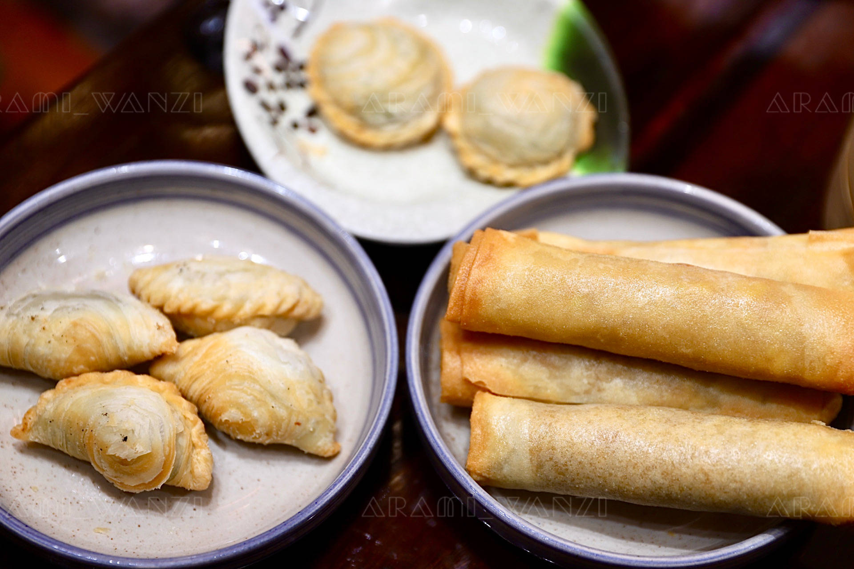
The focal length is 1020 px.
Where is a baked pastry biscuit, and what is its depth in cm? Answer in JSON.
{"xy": [123, 429], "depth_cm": 29.1}
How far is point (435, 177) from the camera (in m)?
0.43
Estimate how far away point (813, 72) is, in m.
0.46
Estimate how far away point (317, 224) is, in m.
0.35
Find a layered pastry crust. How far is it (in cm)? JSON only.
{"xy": [520, 125], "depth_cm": 43.2}
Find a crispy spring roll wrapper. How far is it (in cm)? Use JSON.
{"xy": [611, 379], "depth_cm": 31.8}
